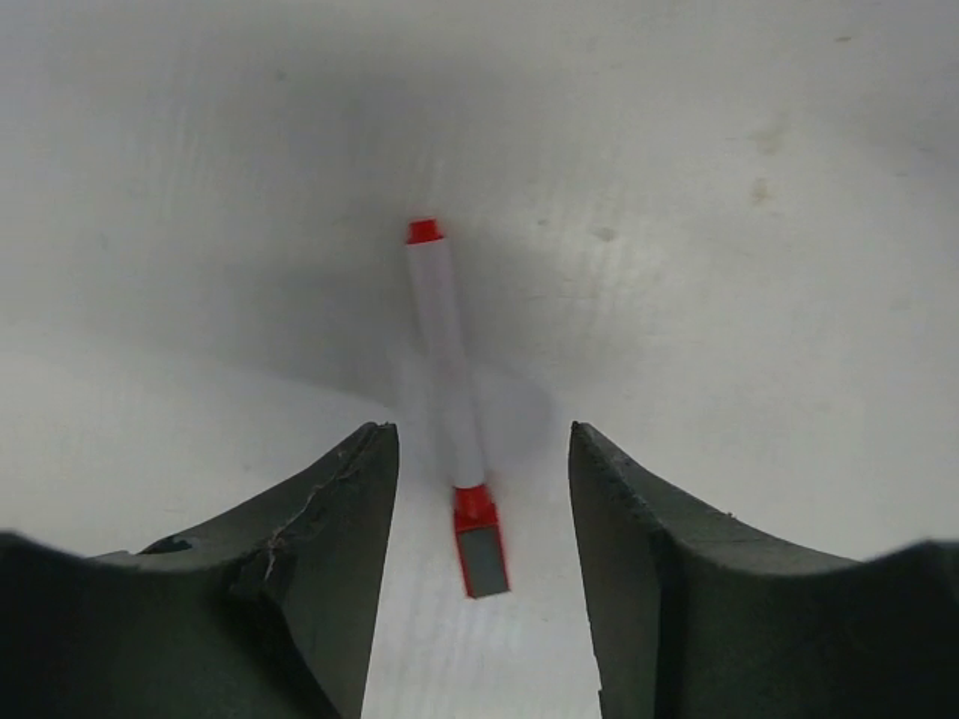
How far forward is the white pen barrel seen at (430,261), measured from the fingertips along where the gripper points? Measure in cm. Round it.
Estimated 4 cm.
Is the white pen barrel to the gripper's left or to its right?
Going by the photo, left.
